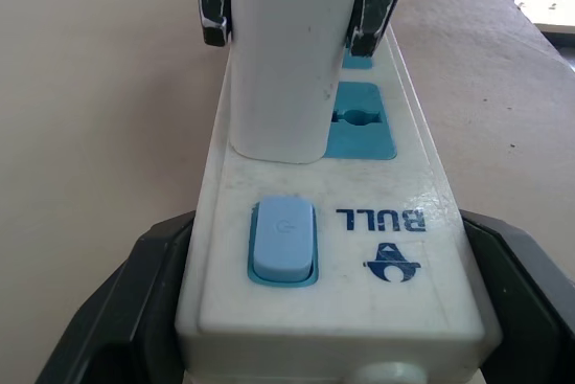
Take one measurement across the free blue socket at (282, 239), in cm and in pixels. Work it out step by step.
Physical size ≈ 1.1 cm
Opposite edges: (256, 237), (313, 242)
Apparent size = √((313 − 256)² + (242 − 237)²) = 57 px
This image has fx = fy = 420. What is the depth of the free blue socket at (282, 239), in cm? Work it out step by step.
Depth = focal length × physical size ÷ apparent size = 420 × 1.1 ÷ 57 = 8.1 cm
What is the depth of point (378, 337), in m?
0.072
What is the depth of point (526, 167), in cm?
14.3
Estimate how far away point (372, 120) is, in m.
0.113
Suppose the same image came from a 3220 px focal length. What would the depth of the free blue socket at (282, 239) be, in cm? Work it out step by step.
Depth = focal length × physical size ÷ apparent size = 3220 × 1.1 ÷ 57 = 62.1 cm
